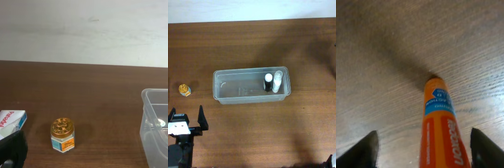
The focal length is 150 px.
Prompt: What's the distance from the claw tips to the jar at (62, 135)?
Response: ~17.6 centimeters

Prompt: Which way is the box at (0, 130) from the fingertips, left or right, and how far?
Response: left: 17.9 centimeters

Prompt: would 5 centimeters of forward travel leave the gripper short of the box at (0, 130)
Response: yes

